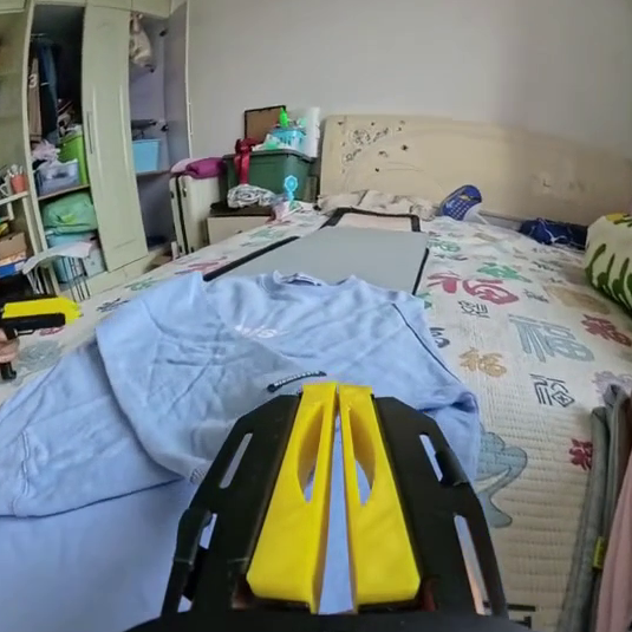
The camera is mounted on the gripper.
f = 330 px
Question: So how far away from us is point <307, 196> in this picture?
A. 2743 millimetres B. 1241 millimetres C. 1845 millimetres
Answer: A. 2743 millimetres

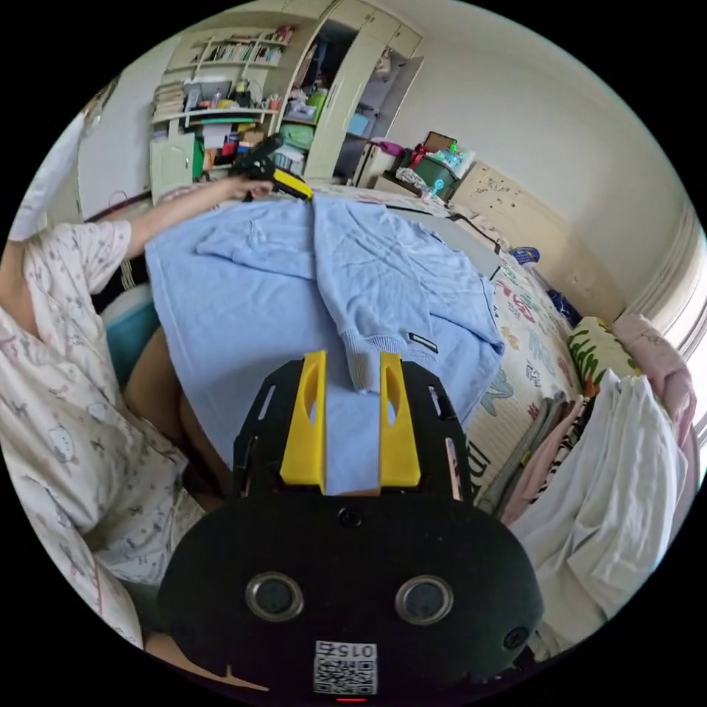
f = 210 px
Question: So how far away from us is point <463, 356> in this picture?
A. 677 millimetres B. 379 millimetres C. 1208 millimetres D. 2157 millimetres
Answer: B. 379 millimetres

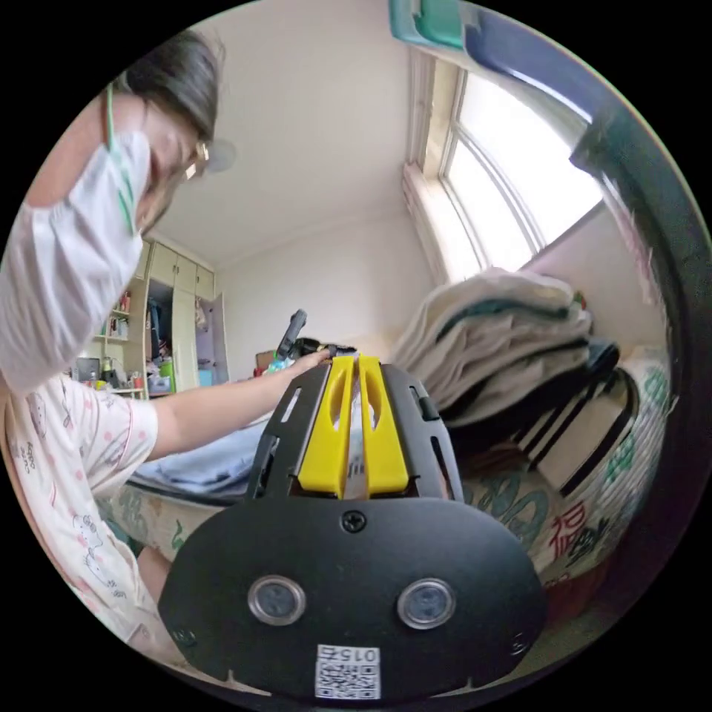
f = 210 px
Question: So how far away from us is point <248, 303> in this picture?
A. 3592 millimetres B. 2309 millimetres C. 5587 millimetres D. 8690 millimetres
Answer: A. 3592 millimetres

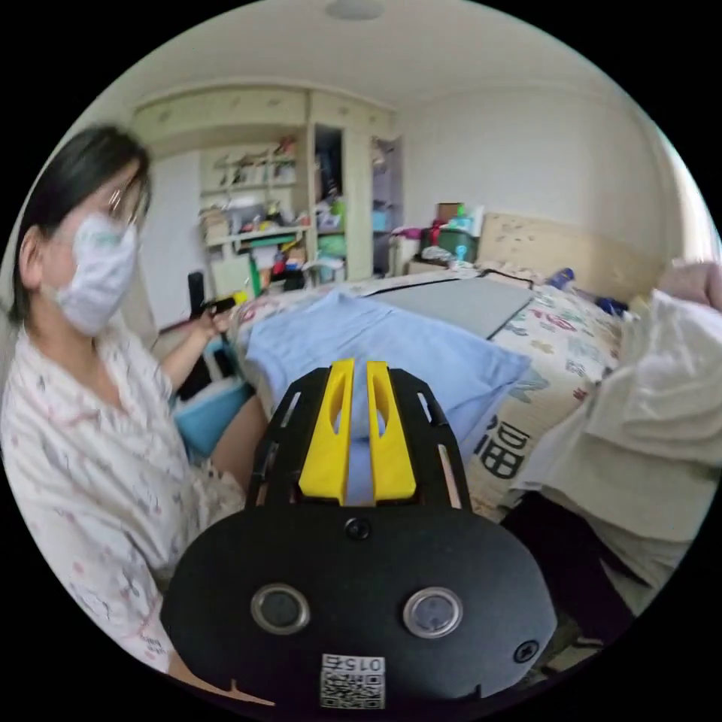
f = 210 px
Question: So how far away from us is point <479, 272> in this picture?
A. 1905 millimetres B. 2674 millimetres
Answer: A. 1905 millimetres

